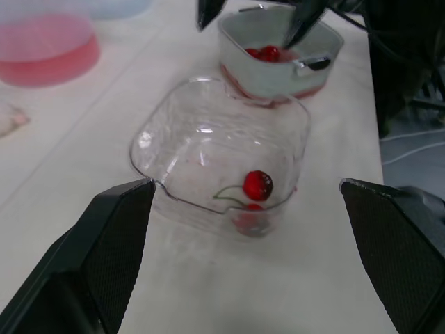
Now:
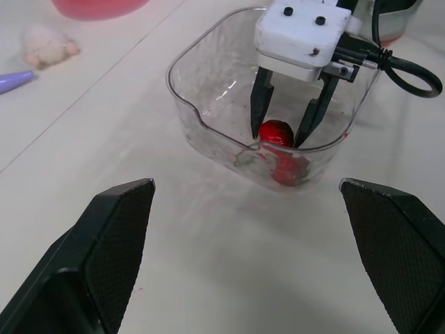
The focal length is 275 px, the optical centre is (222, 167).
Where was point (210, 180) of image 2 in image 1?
[179, 241]
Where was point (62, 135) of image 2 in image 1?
[18, 213]
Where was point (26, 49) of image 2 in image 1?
out of view
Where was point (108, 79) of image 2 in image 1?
[62, 148]
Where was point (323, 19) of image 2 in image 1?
moved
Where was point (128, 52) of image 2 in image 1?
[80, 118]
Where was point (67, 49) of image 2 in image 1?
[16, 120]
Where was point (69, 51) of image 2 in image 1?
[17, 121]
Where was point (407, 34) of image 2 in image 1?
[329, 84]
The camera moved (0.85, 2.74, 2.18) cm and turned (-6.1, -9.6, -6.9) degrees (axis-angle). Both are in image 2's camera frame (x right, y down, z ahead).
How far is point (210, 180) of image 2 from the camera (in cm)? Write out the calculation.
Match in image 1: (179, 241)
Lens distortion: small
Without the rotation = (179, 241) rotated by (6.1, 9.6, 6.9) degrees = (219, 207)
Shift in y = 207 − 180 = 27 px
Pixels from centre = 207 − 167 = 40 px
Depth = (focal length × move down − pixels from centre × move ahead) / shift = (275 × 2.74 − 40 × 2.18) / 27 = (753.5 − 87.2) / 27 = 666.3 / 27 = 24.7 cm
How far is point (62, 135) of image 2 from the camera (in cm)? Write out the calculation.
Match in image 1: (18, 213)
Lens distortion: small
Without the rotation = (18, 213) rotated by (6.1, 9.6, 6.9) degrees = (81, 161)
Shift in y = 161 − 135 = 26 px
Pixels from centre = 161 − 167 = -6 px
Depth = (focal length × move down − pixels from centre × move ahead) / shift = (275 × 2.74 − (-6) × 2.18) / 26 = (753.5 − (-13.08)) / 26 = 766.58 / 26 = 29.5 cm
